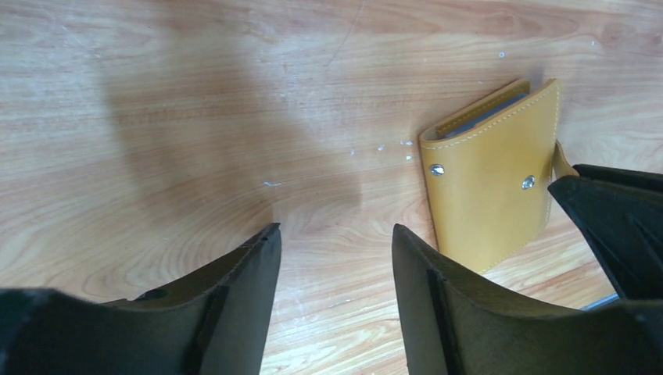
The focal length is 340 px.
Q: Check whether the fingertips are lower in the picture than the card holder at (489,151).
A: Yes.
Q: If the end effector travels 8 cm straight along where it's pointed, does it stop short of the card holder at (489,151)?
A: No.
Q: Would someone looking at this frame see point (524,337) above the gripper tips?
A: No.
